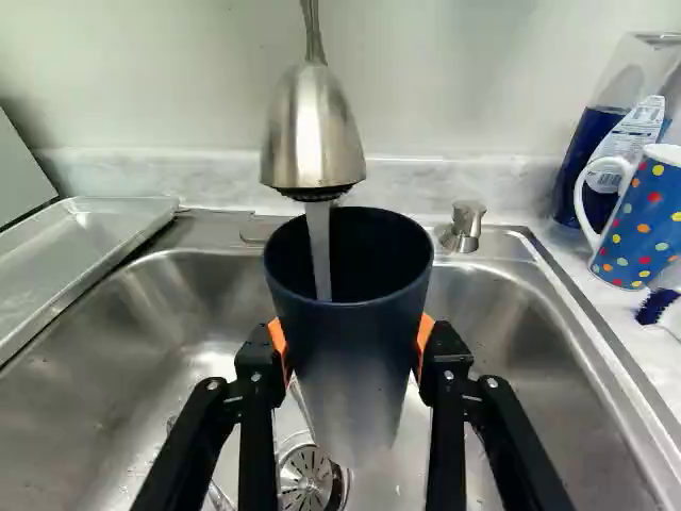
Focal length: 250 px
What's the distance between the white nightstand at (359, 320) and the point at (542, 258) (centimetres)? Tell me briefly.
I can't answer that: there isn't a white nightstand in the photo.
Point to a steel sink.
(202, 310)
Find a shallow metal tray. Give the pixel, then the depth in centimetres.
(80, 256), 35.3 cm
